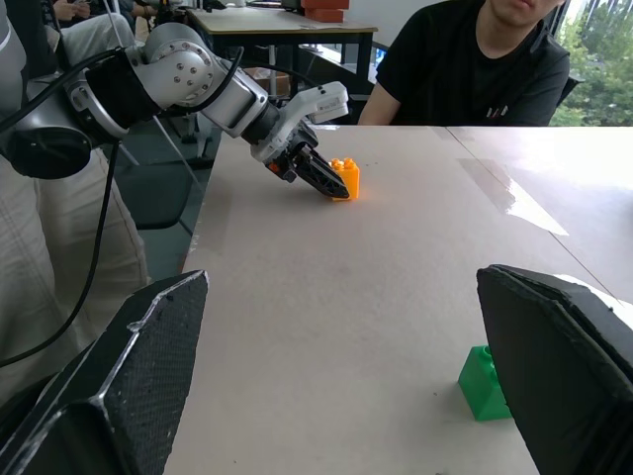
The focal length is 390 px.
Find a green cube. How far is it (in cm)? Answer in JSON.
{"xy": [480, 386], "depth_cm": 23.5}
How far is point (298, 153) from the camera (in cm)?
42.5
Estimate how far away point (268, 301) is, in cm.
32.0
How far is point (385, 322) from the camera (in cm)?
30.3
